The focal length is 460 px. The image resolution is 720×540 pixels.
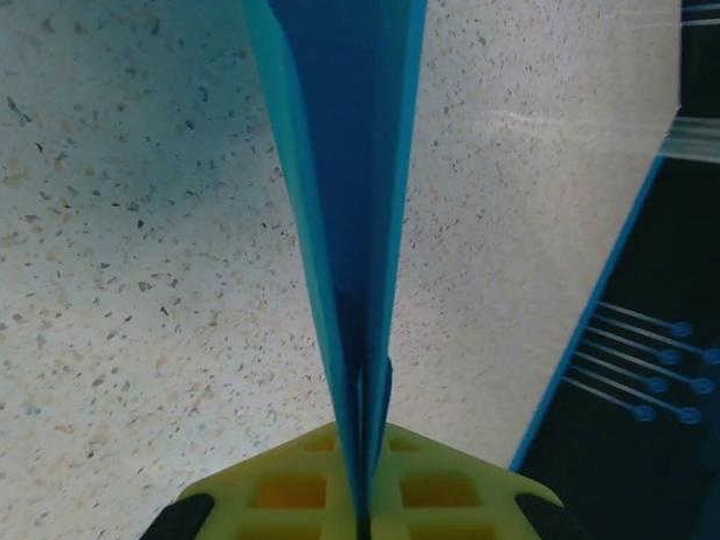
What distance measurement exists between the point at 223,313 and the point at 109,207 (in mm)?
58

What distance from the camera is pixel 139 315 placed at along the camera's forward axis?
15.2cm

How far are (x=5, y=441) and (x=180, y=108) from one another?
0.371 feet

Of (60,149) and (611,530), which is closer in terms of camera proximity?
(60,149)

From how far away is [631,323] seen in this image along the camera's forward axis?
581 mm

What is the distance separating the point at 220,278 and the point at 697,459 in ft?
1.844

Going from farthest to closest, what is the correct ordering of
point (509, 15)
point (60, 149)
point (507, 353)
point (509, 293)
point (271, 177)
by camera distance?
point (507, 353)
point (509, 293)
point (509, 15)
point (271, 177)
point (60, 149)

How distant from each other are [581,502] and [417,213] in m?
0.470

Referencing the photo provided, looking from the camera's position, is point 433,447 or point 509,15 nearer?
point 433,447

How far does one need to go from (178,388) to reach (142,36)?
11.9 centimetres

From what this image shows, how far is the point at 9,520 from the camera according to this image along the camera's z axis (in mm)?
140

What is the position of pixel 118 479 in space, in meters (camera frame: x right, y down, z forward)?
(-0.088, 0.077, 0.164)

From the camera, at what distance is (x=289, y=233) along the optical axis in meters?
0.188

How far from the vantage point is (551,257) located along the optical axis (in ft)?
1.351

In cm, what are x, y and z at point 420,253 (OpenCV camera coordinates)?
(3.4, -1.0, 26.0)

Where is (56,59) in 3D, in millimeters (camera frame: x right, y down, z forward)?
(-78, -54, 116)

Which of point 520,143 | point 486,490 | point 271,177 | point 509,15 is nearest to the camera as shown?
point 486,490

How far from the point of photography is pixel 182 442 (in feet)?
0.588

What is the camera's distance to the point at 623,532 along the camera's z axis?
1.628 ft

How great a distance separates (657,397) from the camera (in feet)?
1.744

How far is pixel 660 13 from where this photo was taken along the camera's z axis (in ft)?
1.421

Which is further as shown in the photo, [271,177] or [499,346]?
[499,346]

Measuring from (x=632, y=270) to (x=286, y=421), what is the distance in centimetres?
56.1
